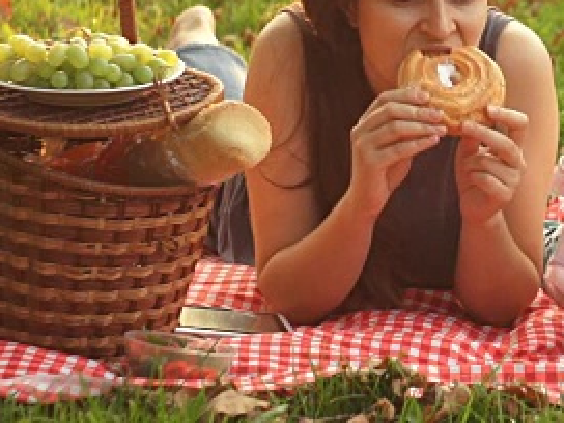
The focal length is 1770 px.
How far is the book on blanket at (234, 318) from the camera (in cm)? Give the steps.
Endpoints: (178, 317), (291, 326)
Physical size ≈ 25.2 cm
Apparent size = √((291 - 178)² + (326 - 317)²) = 113 px
Depth = focal length × physical size / apparent size = 1770 × 25.2 / 113 = 394.7 cm
